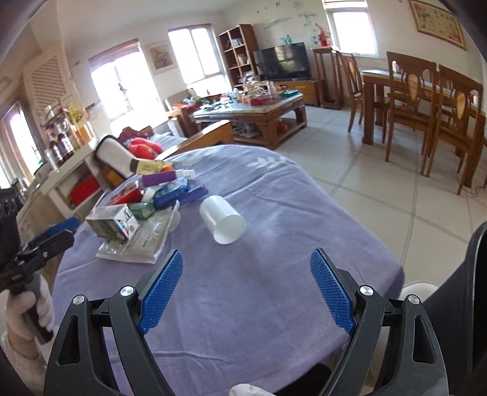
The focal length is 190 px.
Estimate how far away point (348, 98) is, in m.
2.614
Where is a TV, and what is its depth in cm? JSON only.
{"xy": [283, 62], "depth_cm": 286.2}
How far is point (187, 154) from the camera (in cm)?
47.9
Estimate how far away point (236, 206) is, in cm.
27.7
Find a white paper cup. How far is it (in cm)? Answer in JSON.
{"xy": [225, 224], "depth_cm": 21.7}
